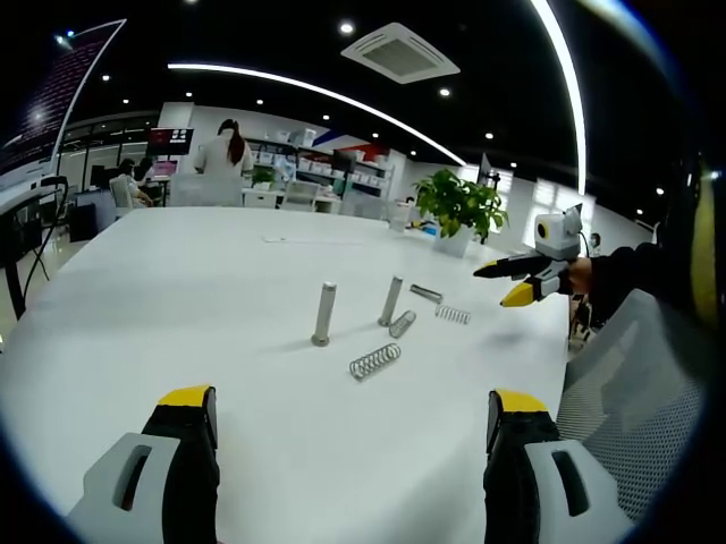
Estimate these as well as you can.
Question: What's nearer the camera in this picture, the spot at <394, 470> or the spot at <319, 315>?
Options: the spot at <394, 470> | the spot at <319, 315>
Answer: the spot at <394, 470>

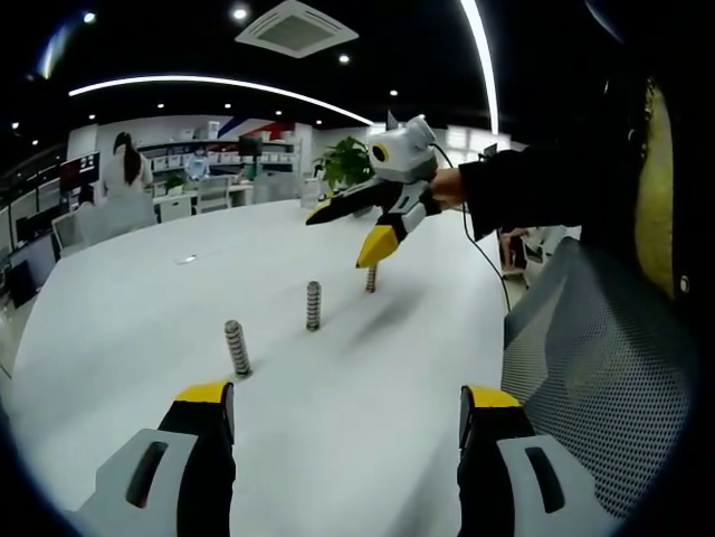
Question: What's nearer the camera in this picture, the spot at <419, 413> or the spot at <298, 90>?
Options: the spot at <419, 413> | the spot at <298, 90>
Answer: the spot at <419, 413>

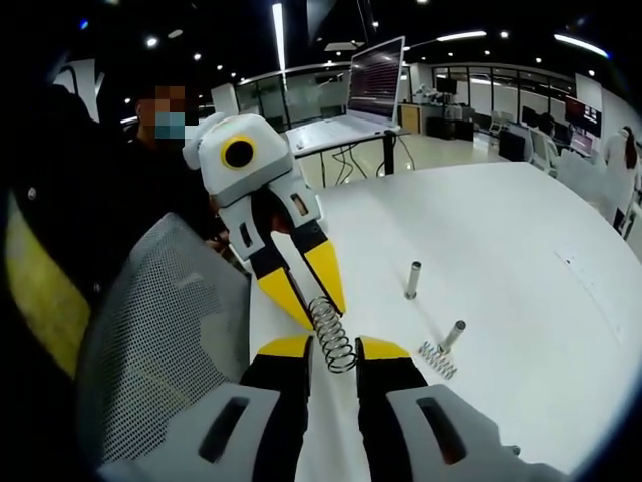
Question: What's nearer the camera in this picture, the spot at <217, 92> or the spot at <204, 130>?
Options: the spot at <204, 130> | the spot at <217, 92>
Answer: the spot at <204, 130>

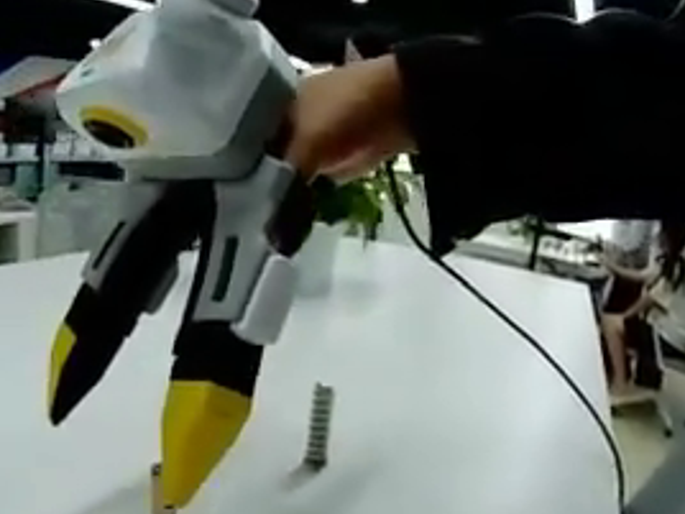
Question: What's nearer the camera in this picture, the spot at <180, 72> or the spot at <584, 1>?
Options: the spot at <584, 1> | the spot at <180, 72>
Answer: the spot at <180, 72>

